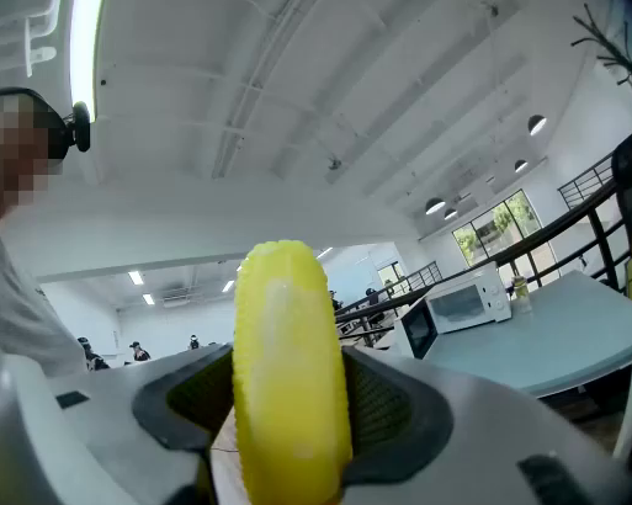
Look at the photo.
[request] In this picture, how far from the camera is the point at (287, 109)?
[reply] Around 2104 mm.
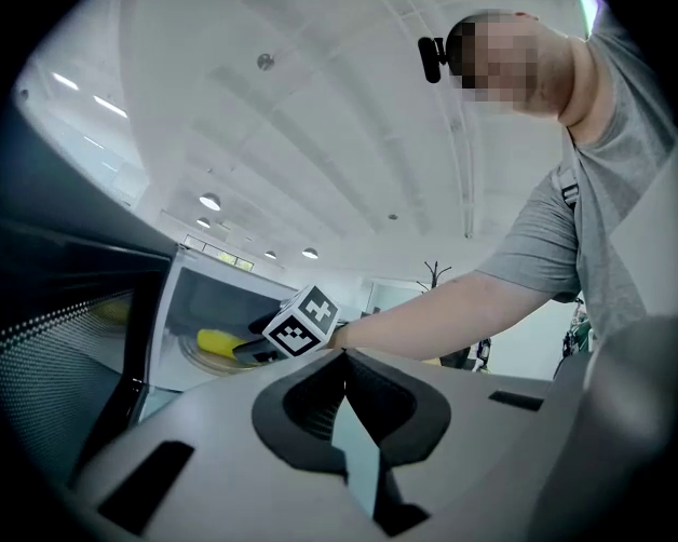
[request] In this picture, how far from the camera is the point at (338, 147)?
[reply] Around 2606 mm.
